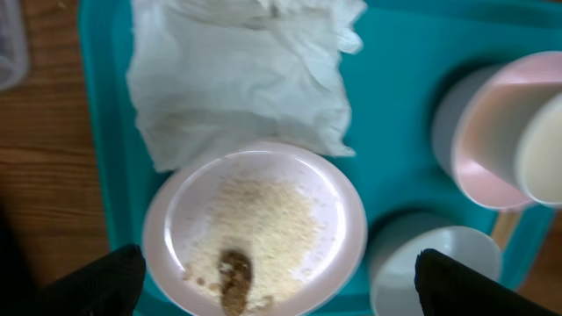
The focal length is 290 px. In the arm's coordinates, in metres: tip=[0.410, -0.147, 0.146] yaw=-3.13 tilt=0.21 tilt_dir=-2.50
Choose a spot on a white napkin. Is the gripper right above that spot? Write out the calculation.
White napkin: at (234, 78)
Spot straight below the gripper: (251, 149)
Offset right in the picture ≈ -0.009 m
Offset up in the picture ≈ 0.051 m
Picture right, in the arm's axes = (cos(yaw), sin(yaw)) = (cos(-3.13), sin(-3.13)) = (-1.000, -0.012)
Picture up, in the arm's axes = (-sin(yaw), cos(yaw)) = (0.012, -1.000)
Move = offset right × picture right + offset up × picture up = -0.009 × (-1.000, -0.012) + 0.051 × (0.012, -1.000) = (0.010, -0.051) m
New position = tip + move = (0.410, -0.147) + (0.010, -0.051) = (0.420, -0.198) m
Length of the move = √(0.010² + (-0.051)²) = 0.052 m
Lined up (within 0.02 m)? 0.052 ≥ 0.02, so no
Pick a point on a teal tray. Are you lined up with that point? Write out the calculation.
Teal tray: at (434, 39)
Spot straight below the gripper: (251, 149)
Offset right in the picture ≈ 0.146 m
Offset up in the picture ≈ 0.080 m
Picture right, in the arm's axes = (cos(yaw), sin(yaw)) = (cos(-3.13), sin(-3.13)) = (-1.000, -0.012)
Picture up, in the arm's axes = (-sin(yaw), cos(yaw)) = (0.012, -1.000)
Move = offset right × picture right + offset up × picture up = 0.146 × (-1.000, -0.012) + 0.080 × (0.012, -1.000) = (-0.145, -0.082) m
New position = tip + move = (0.410, -0.147) + (-0.145, -0.082) = (0.265, -0.229) m
Length of the move = √((-0.145)² + (-0.082)²) = 0.167 m
Lined up (within 0.02 m)? 0.167 ≥ 0.02, so no
